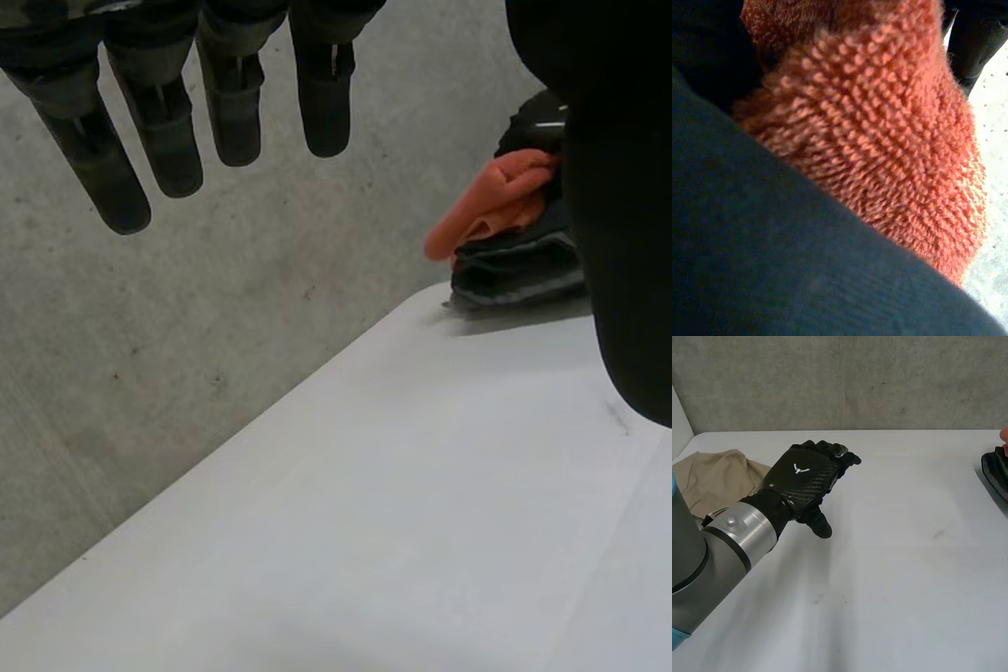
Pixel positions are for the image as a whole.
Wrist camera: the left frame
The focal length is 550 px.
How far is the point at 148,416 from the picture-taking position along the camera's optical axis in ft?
2.262

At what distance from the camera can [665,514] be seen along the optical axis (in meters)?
0.290

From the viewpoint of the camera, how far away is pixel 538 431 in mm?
414

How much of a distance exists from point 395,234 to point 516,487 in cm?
69.7

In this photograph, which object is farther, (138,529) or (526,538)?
(138,529)

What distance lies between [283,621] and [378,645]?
0.264 feet

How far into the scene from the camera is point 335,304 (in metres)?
0.897

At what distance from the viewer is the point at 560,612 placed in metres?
0.265

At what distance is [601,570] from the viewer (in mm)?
277

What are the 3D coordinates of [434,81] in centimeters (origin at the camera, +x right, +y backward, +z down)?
(20.1, -111.9, -51.8)

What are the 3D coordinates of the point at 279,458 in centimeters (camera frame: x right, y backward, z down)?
(-6.2, -60.1, 13.4)

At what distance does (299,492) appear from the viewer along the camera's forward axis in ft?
1.656

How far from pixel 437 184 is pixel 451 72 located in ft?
0.871

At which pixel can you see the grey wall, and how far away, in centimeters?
[101, 392], 65.8 centimeters

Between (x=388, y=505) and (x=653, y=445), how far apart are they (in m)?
0.187

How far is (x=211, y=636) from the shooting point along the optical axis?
1.219 ft

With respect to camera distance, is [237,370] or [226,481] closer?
[226,481]

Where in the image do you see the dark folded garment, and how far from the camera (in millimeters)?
(520, 267), 575 millimeters

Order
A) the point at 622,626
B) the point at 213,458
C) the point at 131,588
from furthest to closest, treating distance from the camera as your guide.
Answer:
the point at 213,458, the point at 131,588, the point at 622,626
